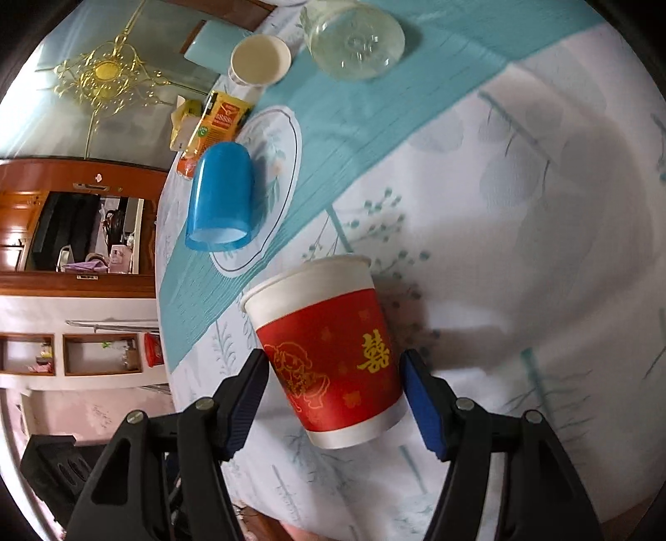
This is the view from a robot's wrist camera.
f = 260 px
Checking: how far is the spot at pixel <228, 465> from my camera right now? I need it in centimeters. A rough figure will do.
29

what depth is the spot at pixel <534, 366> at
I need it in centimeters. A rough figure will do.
8

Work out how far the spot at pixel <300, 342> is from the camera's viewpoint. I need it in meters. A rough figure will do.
0.10

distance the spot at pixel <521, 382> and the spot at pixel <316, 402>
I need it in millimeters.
94

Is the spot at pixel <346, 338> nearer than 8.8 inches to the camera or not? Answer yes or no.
Yes.

